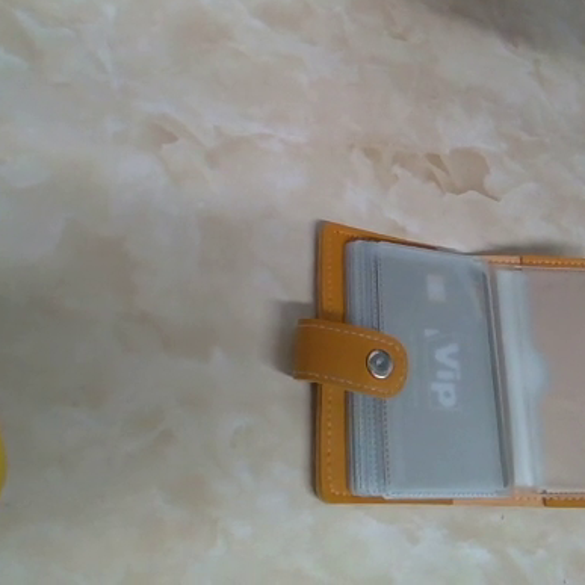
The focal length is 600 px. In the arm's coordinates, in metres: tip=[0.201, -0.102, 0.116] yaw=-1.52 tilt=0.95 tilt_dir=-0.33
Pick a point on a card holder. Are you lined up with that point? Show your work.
Card holder: at (573, 349)
Spot straight below the gripper: (135, 459)
Offset right in the picture: about 0.178 m
Offset up in the picture: about 0.047 m
Picture right, in the arm's axes = (cos(yaw), sin(yaw)) = (cos(-1.52), sin(-1.52)) = (0.051, -0.999)
Picture up, in the arm's axes = (-sin(yaw), cos(yaw)) = (0.999, 0.051)
Move = offset right * picture right + offset up * picture up = 0.178 * (0.051, -0.999) + 0.047 * (0.999, 0.051) = (0.056, -0.175) m
Target = tip + move = (0.201, -0.102) + (0.056, -0.175) = (0.257, -0.277) m
Distance to move = sqrt(0.056^2 + (-0.175)^2) = 0.184 m
Lined up (within 0.02 m)? 0.184 >= 0.02, so no
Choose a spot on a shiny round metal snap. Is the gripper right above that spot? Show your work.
Shiny round metal snap: at (380, 359)
Spot straight below the gripper: (135, 459)
Offset right in the picture: about 0.073 m
Offset up in the picture: about 0.033 m
Picture right, in the arm's axes = (cos(yaw), sin(yaw)) = (cos(-1.52), sin(-1.52)) = (0.051, -0.999)
Picture up, in the arm's axes = (-sin(yaw), cos(yaw)) = (0.999, 0.051)
Move = offset right * picture right + offset up * picture up = 0.073 * (0.051, -0.999) + 0.033 * (0.999, 0.051) = (0.037, -0.071) m
Target = tip + move = (0.201, -0.102) + (0.037, -0.071) = (0.238, -0.173) m
Distance to move = sqrt(0.037^2 + (-0.071)^2) = 0.080 m
Lined up (within 0.02 m)? 0.080 >= 0.02, so no
